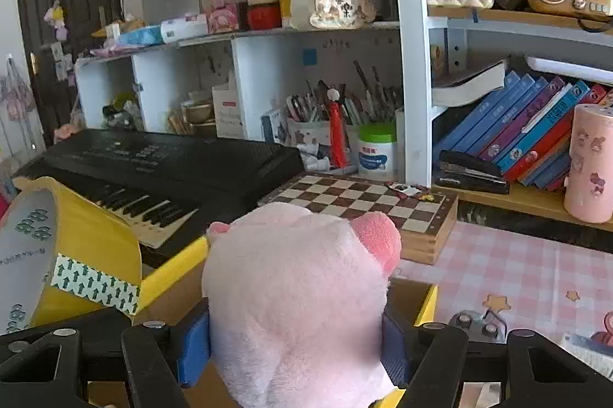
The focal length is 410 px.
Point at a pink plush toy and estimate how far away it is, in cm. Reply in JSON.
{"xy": [302, 300], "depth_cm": 10.7}
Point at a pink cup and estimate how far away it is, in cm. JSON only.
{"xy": [593, 163], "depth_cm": 45.2}
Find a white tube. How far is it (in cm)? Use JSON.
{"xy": [604, 358], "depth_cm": 28.8}
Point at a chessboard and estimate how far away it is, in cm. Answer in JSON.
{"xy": [363, 202], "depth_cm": 60.5}
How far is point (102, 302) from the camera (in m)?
0.133
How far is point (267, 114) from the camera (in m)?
0.918
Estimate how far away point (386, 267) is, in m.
0.114
